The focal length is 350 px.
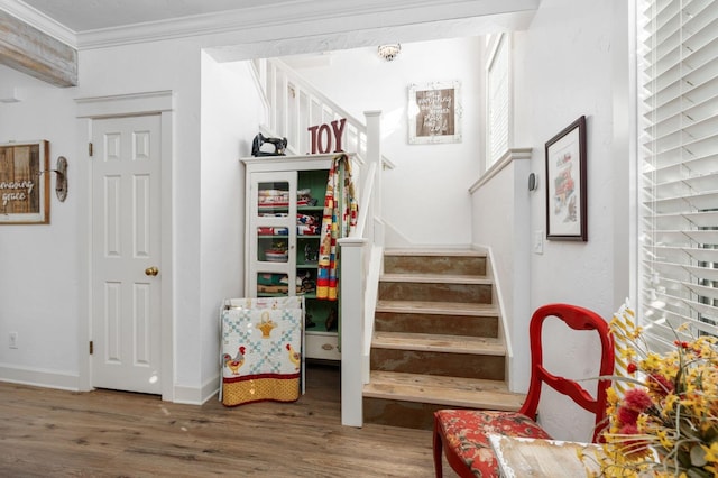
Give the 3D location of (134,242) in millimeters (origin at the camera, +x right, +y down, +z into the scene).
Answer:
(-1693, 30, 2605)

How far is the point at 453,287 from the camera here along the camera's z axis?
2.79 meters

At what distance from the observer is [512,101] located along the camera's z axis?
2.59 meters

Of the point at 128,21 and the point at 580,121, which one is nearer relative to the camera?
the point at 580,121

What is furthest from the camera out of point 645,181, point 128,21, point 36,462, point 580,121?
point 128,21

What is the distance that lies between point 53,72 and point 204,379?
8.14 feet

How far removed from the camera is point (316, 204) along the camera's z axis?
3.24 metres

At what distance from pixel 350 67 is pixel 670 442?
4369 millimetres

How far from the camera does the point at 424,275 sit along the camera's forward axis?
10.0 ft

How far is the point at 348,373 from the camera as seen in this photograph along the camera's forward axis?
2160mm

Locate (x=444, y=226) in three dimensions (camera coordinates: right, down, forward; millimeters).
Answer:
(993, -149, 4004)

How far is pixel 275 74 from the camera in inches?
137

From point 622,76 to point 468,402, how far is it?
1744 mm

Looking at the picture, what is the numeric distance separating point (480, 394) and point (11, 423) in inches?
117

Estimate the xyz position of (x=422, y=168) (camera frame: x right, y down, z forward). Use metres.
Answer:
(0.74, -0.82, 4.03)

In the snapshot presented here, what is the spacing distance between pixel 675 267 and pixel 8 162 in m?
4.22

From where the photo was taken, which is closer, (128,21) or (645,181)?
(645,181)

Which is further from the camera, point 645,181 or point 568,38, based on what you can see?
point 568,38

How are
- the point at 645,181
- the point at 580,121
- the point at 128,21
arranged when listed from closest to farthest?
the point at 645,181 → the point at 580,121 → the point at 128,21

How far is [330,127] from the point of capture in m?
3.31

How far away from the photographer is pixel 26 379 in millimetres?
2824

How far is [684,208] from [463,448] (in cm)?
104

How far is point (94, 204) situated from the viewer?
267cm
